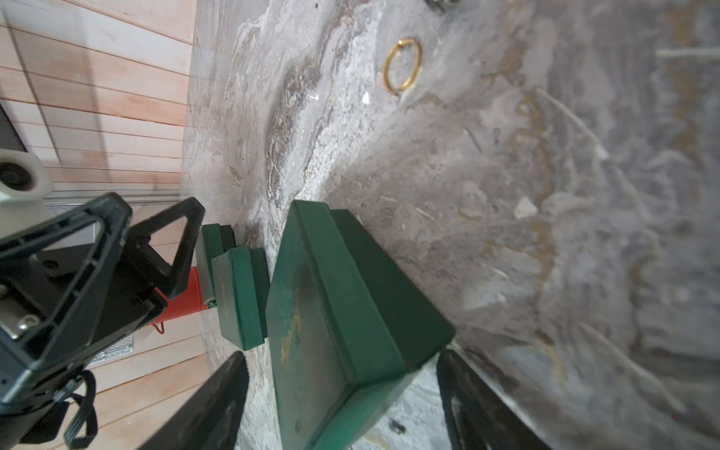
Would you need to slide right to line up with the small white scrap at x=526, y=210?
yes
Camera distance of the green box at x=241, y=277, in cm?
23 cm
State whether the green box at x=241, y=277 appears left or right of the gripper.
left
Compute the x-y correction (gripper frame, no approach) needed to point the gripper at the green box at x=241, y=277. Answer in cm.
10 cm left, 6 cm down
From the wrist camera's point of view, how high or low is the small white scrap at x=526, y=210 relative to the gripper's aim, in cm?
5 cm up
